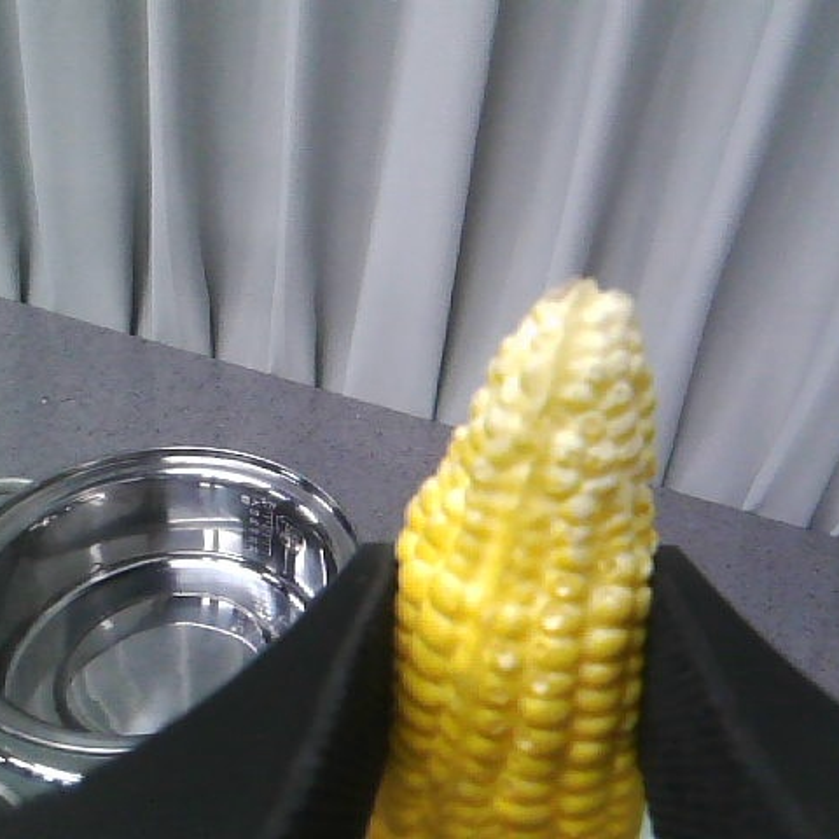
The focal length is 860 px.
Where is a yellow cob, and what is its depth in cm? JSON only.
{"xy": [528, 537], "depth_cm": 10.3}
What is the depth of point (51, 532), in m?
0.558
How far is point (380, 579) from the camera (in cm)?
10.7
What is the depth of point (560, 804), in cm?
10.5
